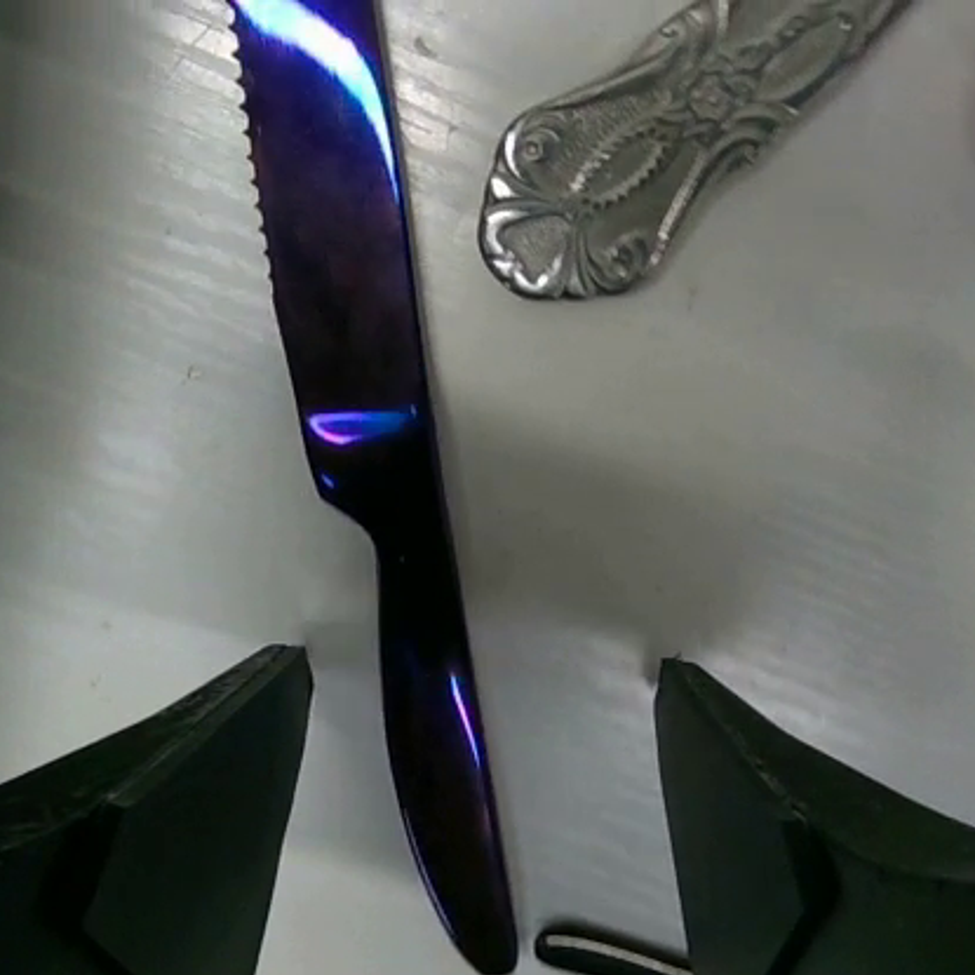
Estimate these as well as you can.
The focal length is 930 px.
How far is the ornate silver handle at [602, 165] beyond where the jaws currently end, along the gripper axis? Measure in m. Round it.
0.04 metres
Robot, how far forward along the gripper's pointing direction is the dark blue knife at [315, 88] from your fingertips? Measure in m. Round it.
0.04 metres
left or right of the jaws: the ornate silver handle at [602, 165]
right
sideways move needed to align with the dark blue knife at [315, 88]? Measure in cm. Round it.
left: 2 centimetres
